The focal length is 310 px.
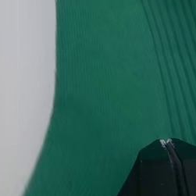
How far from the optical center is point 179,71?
0.114m

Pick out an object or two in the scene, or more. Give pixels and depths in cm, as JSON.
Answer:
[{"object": "ribbed fabric", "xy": [112, 64], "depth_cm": 11.7}]

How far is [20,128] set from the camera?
0.105m

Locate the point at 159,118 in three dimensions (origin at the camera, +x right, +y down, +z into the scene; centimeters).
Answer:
(2.1, 0.7, 10.3)

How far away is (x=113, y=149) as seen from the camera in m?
0.096

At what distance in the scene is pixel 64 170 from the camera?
0.091m

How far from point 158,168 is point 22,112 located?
5.7 cm

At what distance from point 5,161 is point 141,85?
0.052 metres

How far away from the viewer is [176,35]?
12.4cm

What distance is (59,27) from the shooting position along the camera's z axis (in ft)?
0.434

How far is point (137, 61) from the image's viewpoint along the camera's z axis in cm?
11.8

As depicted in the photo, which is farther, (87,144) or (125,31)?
(125,31)

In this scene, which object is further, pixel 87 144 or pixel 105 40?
pixel 105 40

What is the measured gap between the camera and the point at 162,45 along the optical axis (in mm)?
122

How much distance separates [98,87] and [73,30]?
3.3 cm

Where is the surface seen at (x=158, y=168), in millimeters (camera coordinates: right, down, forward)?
(14, 17, 70)

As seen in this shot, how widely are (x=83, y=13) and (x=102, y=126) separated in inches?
2.28
